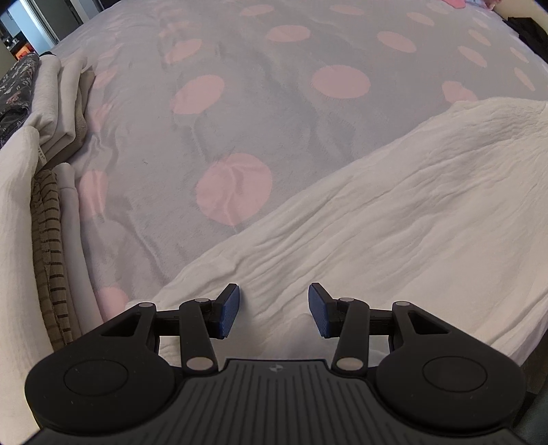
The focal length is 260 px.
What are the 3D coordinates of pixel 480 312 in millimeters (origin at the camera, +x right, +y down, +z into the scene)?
(165, 66, 151)

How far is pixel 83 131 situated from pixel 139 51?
0.783 feet

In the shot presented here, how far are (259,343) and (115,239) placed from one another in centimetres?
17.3

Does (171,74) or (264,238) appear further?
(171,74)

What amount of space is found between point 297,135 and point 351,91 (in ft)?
0.32

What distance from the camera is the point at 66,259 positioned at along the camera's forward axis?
7.19 inches

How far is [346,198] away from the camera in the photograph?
0.592 feet

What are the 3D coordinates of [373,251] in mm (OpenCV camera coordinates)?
(68, 14, 172)

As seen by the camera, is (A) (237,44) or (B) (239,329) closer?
(B) (239,329)

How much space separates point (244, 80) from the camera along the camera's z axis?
28.0cm

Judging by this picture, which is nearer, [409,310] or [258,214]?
[409,310]

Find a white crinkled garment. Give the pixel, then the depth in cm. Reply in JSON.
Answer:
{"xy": [393, 212], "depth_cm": 17.7}

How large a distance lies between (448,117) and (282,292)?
0.23 m

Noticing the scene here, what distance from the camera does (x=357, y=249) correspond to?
0.17m

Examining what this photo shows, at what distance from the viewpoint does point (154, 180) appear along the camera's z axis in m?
0.24

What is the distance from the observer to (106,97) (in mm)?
316

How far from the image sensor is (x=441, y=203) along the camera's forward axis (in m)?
0.18

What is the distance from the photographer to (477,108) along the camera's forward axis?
0.19 metres
